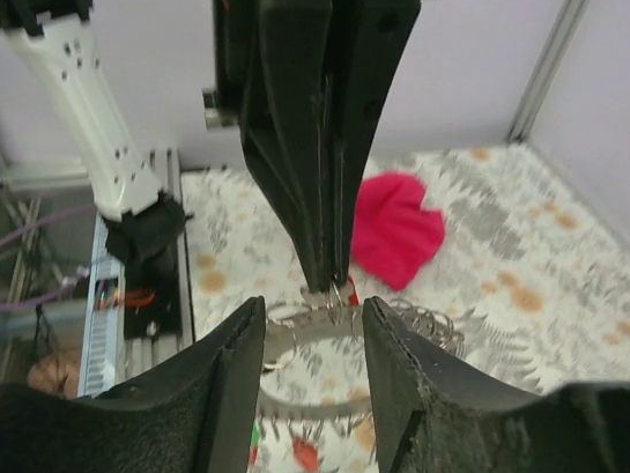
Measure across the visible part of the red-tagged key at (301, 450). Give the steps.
Actual span ≈ 3.6 cm
Opposite edges: (293, 442), (318, 467)
Apparent span = √((318 − 293)² + (467 − 442)²) = 35 px
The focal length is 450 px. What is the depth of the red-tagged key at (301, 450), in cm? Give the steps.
Depth = focal length × actual span ÷ apparent span = 450 × 3.6 ÷ 35 = 46.3 cm
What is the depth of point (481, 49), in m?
0.837
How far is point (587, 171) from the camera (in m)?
0.845
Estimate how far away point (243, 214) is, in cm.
73.2
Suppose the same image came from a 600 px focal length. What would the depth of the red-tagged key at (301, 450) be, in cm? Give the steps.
Depth = focal length × actual span ÷ apparent span = 600 × 3.6 ÷ 35 = 61.7 cm
